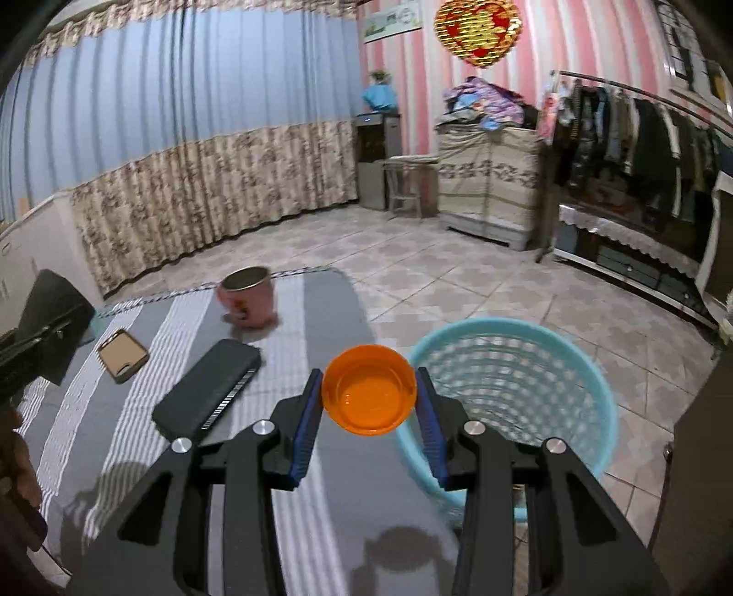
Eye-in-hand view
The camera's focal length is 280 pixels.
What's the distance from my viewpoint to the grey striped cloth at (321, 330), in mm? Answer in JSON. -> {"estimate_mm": 376}
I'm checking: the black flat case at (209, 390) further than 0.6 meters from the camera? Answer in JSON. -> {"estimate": false}
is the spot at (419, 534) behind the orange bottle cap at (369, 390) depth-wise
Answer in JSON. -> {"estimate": true}
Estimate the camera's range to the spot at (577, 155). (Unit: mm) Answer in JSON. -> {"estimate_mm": 1140}
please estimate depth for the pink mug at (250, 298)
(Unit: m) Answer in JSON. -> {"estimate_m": 0.352}
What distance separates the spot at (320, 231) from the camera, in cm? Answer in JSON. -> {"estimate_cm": 230.6}
